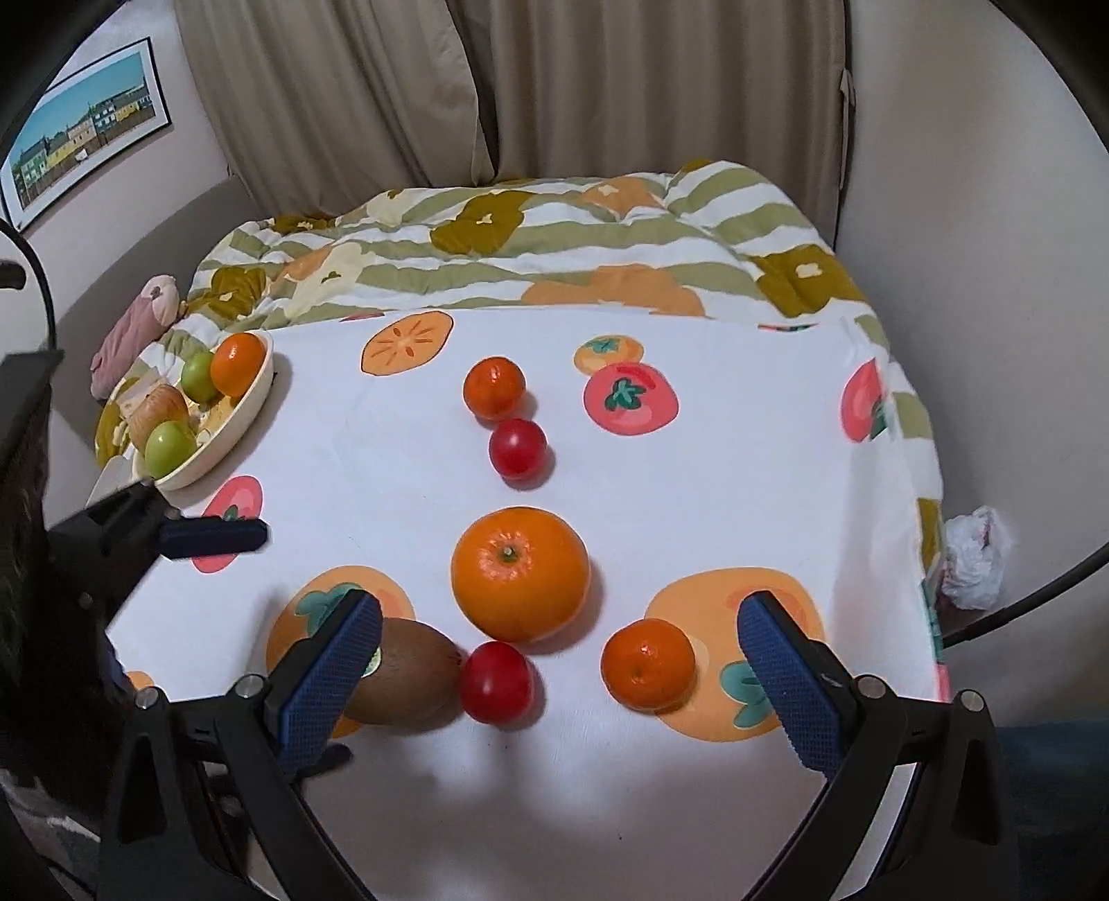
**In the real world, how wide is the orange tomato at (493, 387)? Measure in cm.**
approximately 3.8cm

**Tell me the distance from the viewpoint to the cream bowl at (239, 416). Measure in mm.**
approximately 268mm

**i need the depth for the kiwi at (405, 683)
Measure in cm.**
approximately 14.1cm

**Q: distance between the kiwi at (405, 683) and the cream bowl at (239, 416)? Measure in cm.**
approximately 26.4cm

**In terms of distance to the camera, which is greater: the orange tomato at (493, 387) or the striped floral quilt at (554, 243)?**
the striped floral quilt

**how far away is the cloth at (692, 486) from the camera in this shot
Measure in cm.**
approximately 21.5cm

